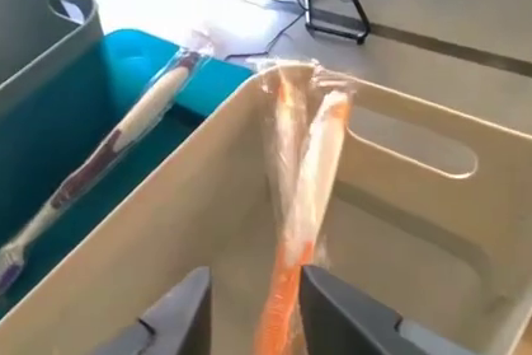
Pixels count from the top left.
Please find the distance between the wrapped orange-handled toothbrush @ (297, 223) and the gripper's fingertips. Reply in plain English.
My estimate: 5.4 cm.
Please find the distance between the cream plastic bin @ (469, 250) and the gripper's fingertips. Reply in plain English.
My estimate: 13.1 cm.
